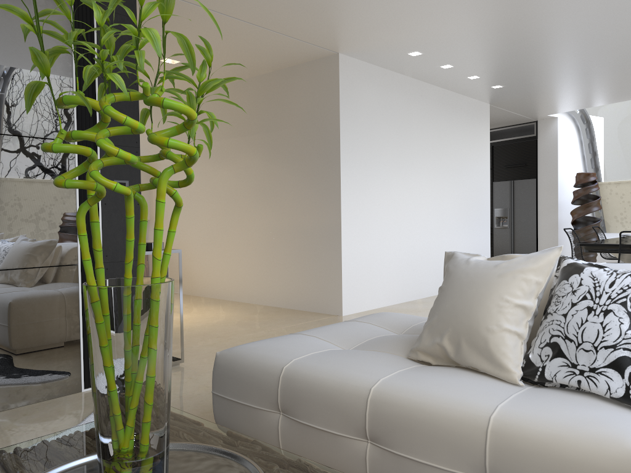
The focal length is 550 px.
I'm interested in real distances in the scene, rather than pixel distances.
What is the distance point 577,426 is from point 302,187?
199 inches

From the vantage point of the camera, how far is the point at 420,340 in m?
2.30

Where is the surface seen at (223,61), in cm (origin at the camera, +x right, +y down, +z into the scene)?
(-106, -200, 626)

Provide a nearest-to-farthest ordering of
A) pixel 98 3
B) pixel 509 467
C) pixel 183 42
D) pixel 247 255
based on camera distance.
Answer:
pixel 183 42 < pixel 509 467 < pixel 98 3 < pixel 247 255

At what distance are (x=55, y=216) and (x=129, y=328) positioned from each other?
2.50 meters

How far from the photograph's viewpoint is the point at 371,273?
6478mm

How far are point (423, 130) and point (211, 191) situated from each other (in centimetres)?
301

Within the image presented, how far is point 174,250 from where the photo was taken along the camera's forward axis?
404 centimetres

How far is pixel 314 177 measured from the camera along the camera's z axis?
6291 mm

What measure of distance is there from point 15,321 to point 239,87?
4.69 meters

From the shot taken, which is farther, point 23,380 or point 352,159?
point 352,159

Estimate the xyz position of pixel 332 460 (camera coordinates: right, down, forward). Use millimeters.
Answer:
(65, 863, 2100)

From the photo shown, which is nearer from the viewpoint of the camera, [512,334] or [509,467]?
[509,467]

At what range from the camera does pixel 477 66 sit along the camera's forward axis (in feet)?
21.6

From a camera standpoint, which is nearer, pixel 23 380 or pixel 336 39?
pixel 23 380

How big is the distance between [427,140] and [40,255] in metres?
5.37

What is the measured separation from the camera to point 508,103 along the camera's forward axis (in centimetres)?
877

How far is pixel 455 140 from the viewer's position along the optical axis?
7969 mm

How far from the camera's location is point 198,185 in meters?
7.79

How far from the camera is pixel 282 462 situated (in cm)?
147

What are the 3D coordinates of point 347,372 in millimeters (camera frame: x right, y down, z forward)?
(125, 536, 2148)

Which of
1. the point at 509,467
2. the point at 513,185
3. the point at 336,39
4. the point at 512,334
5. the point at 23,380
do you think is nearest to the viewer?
the point at 509,467

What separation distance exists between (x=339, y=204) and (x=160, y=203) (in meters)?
4.89
